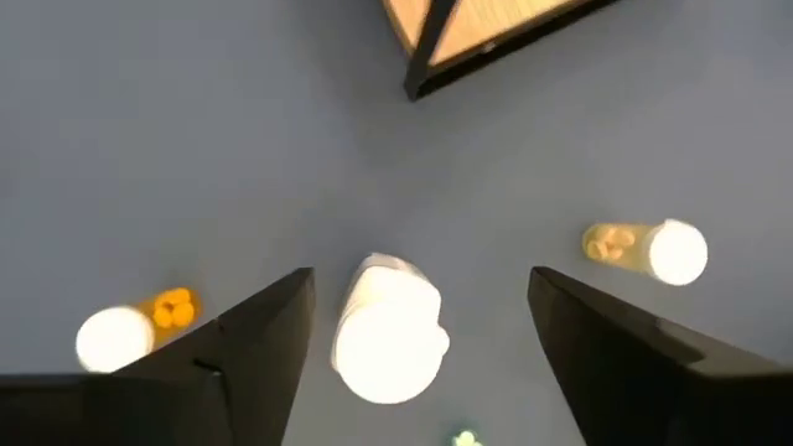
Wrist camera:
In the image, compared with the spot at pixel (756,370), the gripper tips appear higher.
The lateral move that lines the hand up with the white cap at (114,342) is 5 inches left.
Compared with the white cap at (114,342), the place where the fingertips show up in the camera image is higher.
